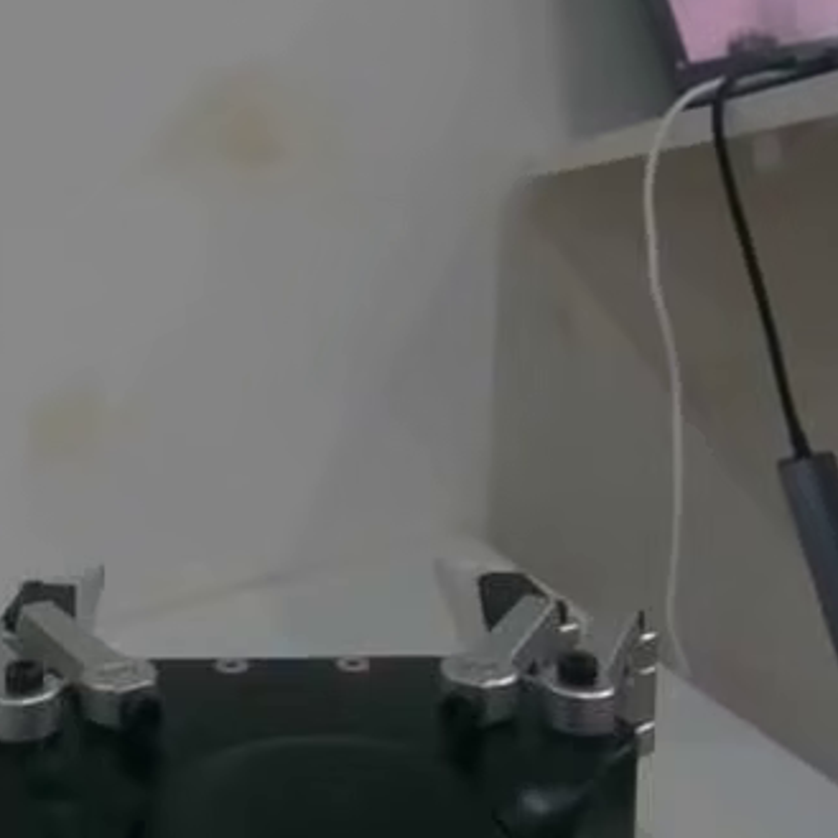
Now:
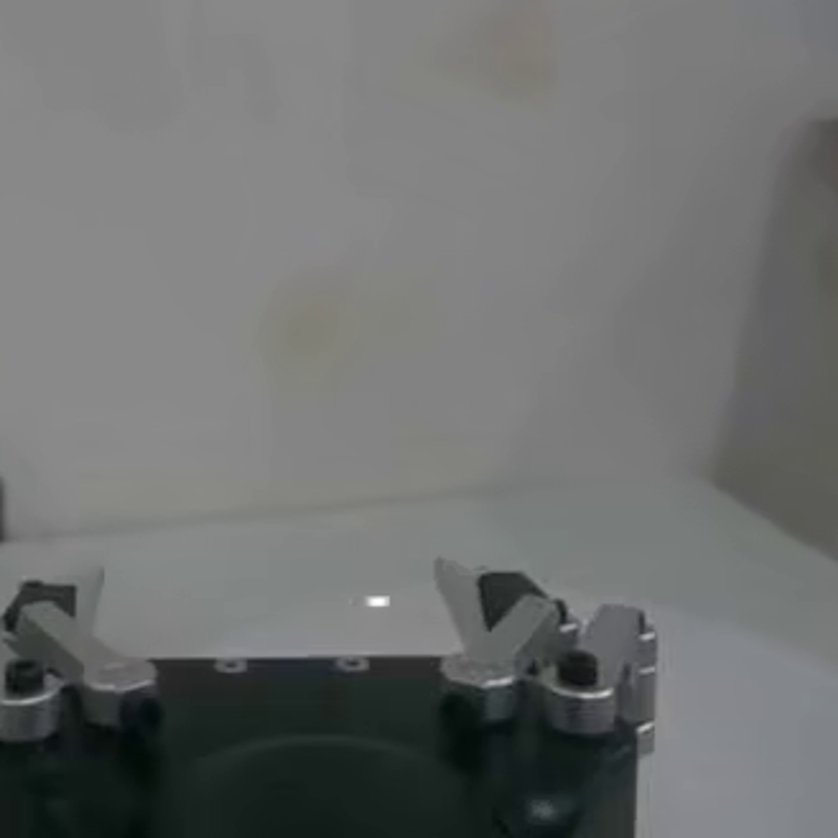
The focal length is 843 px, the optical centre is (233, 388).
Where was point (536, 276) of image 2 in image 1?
[282, 359]
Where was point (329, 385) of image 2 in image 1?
[84, 496]
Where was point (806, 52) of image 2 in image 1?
[502, 123]
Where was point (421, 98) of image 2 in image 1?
[140, 193]
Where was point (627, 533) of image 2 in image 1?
[394, 613]
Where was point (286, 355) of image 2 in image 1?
[33, 469]
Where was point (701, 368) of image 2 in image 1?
[457, 430]
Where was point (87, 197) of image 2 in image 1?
out of view
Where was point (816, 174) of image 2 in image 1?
[531, 234]
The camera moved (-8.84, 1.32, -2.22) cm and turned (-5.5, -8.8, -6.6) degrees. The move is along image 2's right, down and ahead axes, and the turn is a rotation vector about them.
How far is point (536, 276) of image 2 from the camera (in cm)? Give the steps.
Match in image 1: (282, 359)
Lens distortion: small
Without the rotation = (282, 359) rotated by (5.5, 8.8, 6.6) degrees = (423, 290)
Shift in x = 423 − 536 = -113 px
Pixels from centre = 423 − 233 = 190 px
Depth = (focal length × move right − pixels from centre × move ahead) ÷ shift = (843 × (-8.84) − 190 × (-2.22)) ÷ (-113) = (-7452.12 − (-421.8)) ÷ (-113) = -7030.32 ÷ (-113) = 62.2 cm
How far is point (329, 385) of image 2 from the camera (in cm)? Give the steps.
Match in image 1: (84, 496)
Lens distortion: small
Without the rotation = (84, 496) rotated by (5.5, 8.8, 6.6) degrees = (209, 403)
Shift in x = 209 − 329 = -120 px
Pixels from centre = 209 − 233 = -24 px
Depth = (focal length × move right − pixels from centre × move ahead) ÷ shift = (843 × (-8.84) − (-24) × (-2.22)) ÷ (-120) = (-7452.12 − 53.28) ÷ (-120) = -7505.4 ÷ (-120) = 62.5 cm
